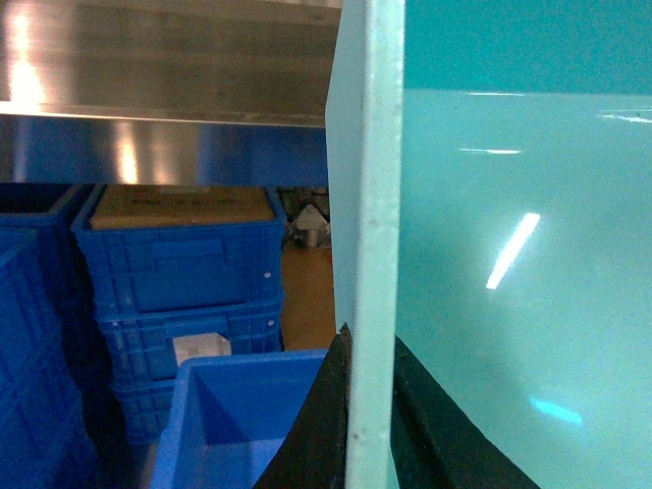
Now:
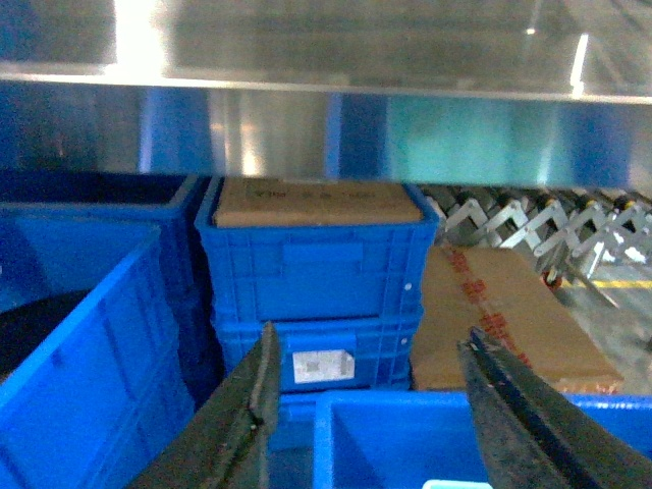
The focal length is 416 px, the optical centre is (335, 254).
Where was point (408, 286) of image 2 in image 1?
[267, 274]
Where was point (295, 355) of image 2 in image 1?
[175, 340]
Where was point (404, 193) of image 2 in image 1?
[264, 197]
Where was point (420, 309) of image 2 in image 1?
[280, 293]
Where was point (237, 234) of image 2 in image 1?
[111, 235]
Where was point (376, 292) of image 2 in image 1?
[240, 281]
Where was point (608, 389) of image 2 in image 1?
hidden
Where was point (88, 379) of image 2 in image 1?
out of view
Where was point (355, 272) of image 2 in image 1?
[219, 264]
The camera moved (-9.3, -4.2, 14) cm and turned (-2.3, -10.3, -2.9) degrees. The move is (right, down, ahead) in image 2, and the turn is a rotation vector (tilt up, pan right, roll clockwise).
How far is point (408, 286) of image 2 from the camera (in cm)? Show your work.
Match in image 1: (267, 274)
Lens distortion: small
Corrected for the turn = (267, 274) rotated by (2.3, 10.3, 2.9) degrees = (342, 256)
Shift in x = 342 - 408 = -66 px
Pixels from centre = 342 - 335 = 7 px
Depth = (focal length * move right - pixels from centre * move ahead) / shift = (416 * (-9.3) - 7 * 14) / (-66) = (-3868.8 - 98) / (-66) = -3966.8 / (-66) = 60.1 cm
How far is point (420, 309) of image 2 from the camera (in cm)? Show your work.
Match in image 1: (280, 293)
Lens distortion: small
Corrected for the turn = (280, 293) rotated by (2.3, 10.3, 2.9) degrees = (354, 275)
Shift in x = 354 - 420 = -66 px
Pixels from centre = 354 - 335 = 19 px
Depth = (focal length * move right - pixels from centre * move ahead) / shift = (416 * (-9.3) - 19 * 14) / (-66) = (-3868.8 - 266) / (-66) = -4134.8 / (-66) = 62.6 cm
